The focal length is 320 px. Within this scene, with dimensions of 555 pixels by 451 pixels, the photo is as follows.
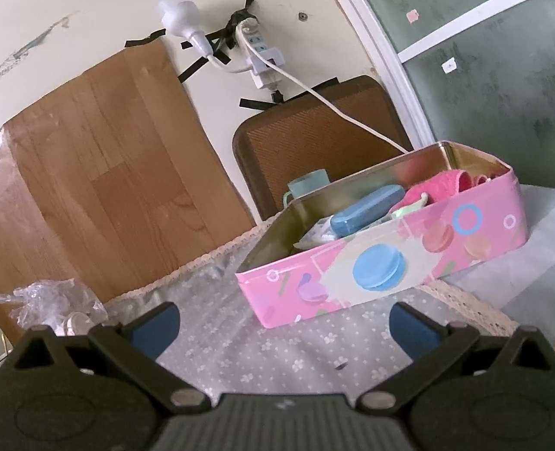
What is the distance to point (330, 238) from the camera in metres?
0.452

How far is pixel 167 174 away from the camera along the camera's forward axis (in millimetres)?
605

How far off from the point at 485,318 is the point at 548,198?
19.7 centimetres

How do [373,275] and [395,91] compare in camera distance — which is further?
[395,91]

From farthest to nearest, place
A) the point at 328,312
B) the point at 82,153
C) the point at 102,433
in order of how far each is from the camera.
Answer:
the point at 82,153 > the point at 328,312 > the point at 102,433

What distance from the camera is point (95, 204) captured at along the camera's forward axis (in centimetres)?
58.1

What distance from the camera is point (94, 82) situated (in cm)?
53.6

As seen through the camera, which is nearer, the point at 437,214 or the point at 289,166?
the point at 437,214

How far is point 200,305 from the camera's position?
499 millimetres

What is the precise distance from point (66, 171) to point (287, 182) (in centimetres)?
46.8

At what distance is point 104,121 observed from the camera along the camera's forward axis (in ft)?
1.821

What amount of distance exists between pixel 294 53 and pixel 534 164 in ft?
1.705

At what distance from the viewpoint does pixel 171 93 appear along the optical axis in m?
0.580

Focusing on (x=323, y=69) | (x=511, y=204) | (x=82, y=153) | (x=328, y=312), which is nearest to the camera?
(x=511, y=204)

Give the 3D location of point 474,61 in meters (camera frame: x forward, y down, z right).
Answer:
(0.384, -0.262, 0.312)

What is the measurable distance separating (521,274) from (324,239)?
29.8cm

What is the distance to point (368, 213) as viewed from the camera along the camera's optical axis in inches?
17.10

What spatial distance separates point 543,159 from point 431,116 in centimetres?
28.0

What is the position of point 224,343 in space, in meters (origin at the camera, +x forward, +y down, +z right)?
(0.327, 0.129, -0.059)

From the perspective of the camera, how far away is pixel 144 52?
0.554 metres

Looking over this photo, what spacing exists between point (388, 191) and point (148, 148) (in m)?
0.458

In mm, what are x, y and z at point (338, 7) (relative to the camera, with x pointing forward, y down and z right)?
(612, -517, 142)

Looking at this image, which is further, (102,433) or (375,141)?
(375,141)
